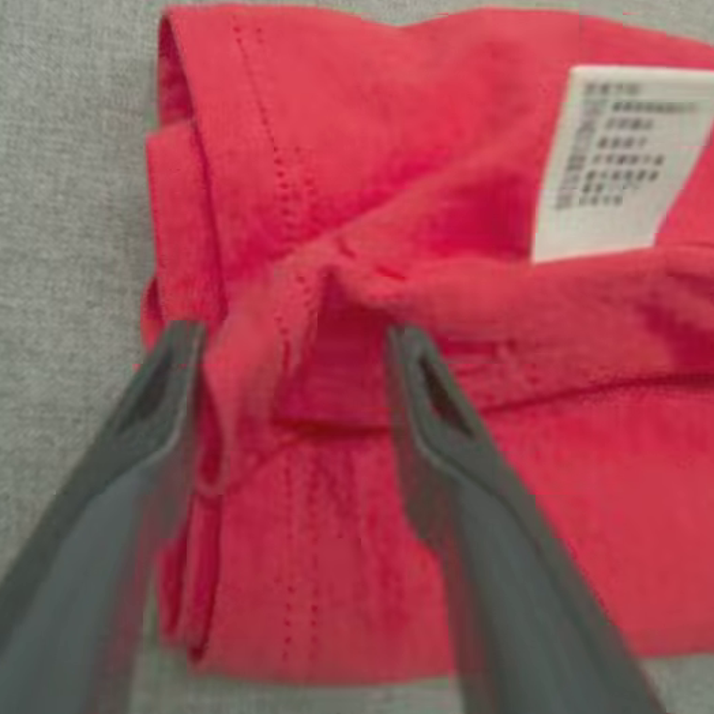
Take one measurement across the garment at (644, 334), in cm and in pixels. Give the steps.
Physical size ≈ 14.3 cm
Opposite edges: (644, 32), (644, 653)
Size in the image = 653 - 32 = 621 px
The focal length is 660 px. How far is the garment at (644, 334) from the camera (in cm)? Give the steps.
Depth = focal length × physical size / size in the image = 660 × 14.3 / 621 = 15.2 cm
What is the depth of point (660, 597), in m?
0.131
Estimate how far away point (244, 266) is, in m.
0.120
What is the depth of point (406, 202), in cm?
12.6
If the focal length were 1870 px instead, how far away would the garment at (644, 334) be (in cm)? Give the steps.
Depth = focal length × physical size / size in the image = 1870 × 14.3 / 621 = 43.1 cm
